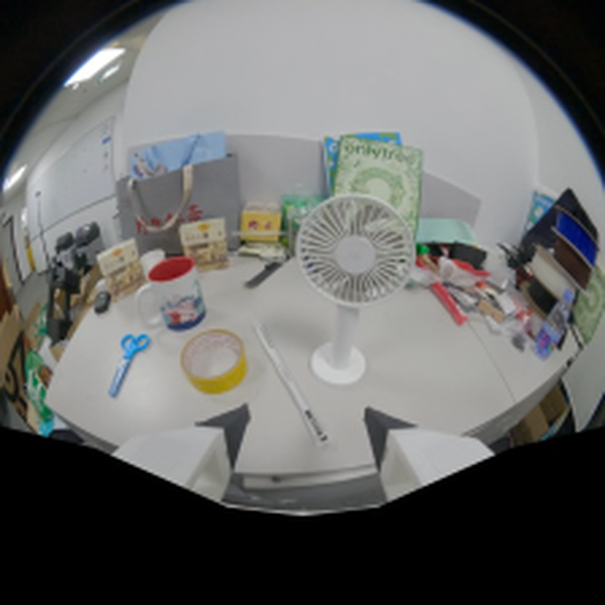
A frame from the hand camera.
**Question:** Pixel (406, 236) and pixel (182, 436): which is further from the camera?
**Answer:** pixel (406, 236)

**Question:** Pixel (360, 268) and pixel (379, 376): which is further from the camera?
**Answer:** pixel (379, 376)

**Question:** the depth at pixel (114, 322)? Roughly is fine.
**Answer:** roughly 350 millimetres

